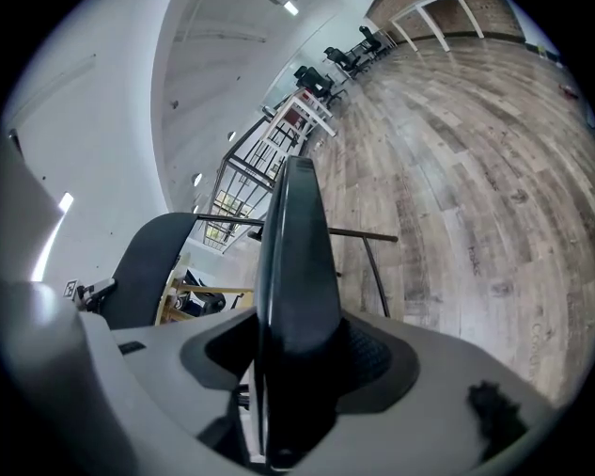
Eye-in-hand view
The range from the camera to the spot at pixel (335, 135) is 1594 mm.
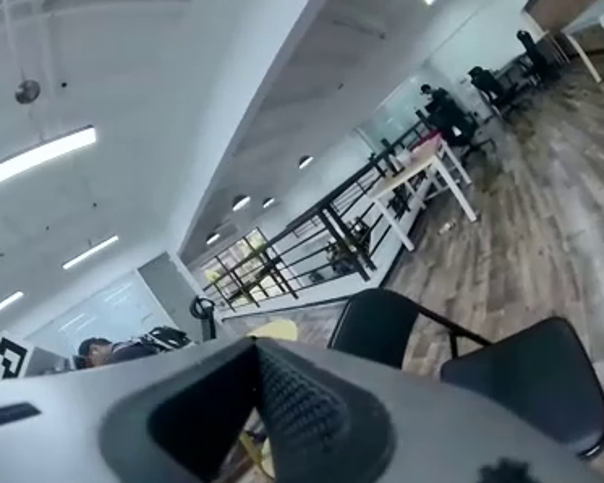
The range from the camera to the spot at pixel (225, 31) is 1671 mm.
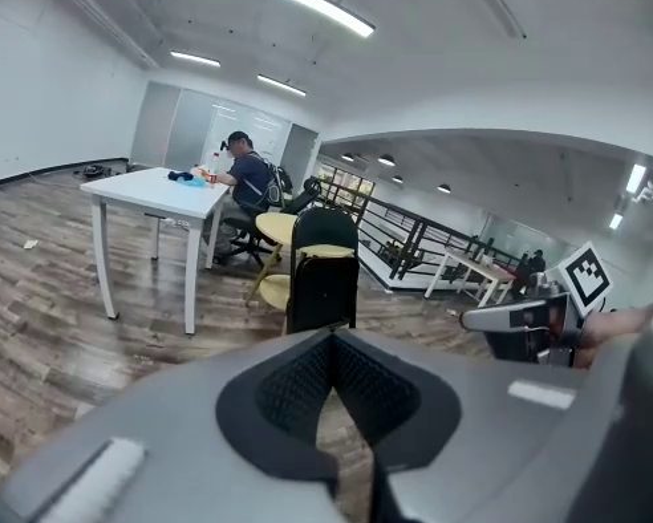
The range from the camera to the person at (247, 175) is 1498 mm.
